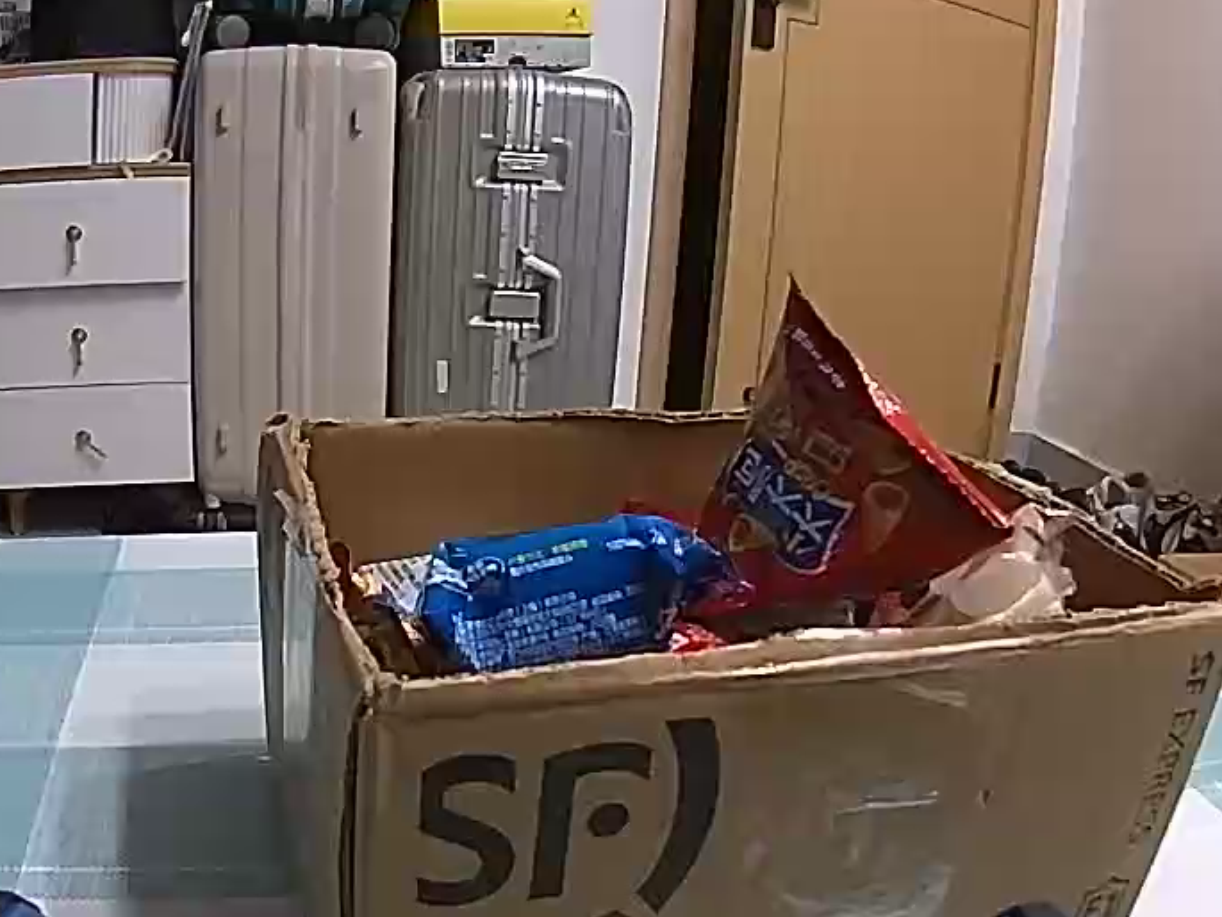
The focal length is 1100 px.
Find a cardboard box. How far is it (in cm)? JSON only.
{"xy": [559, 880], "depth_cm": 25.7}
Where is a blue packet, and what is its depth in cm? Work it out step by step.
Pixel: (598, 589)
Opposite edges: (416, 613), (727, 569)
Apparent span = sqrt((727 - 416)^2 + (613 - 569)^2) = 314 px
Physical span: about 9.4 cm
Depth = focal length * physical span / apparent span = 1100 * 9.4 / 314 = 32.9 cm
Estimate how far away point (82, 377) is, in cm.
231.2
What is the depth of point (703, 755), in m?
0.25
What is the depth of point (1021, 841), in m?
0.30
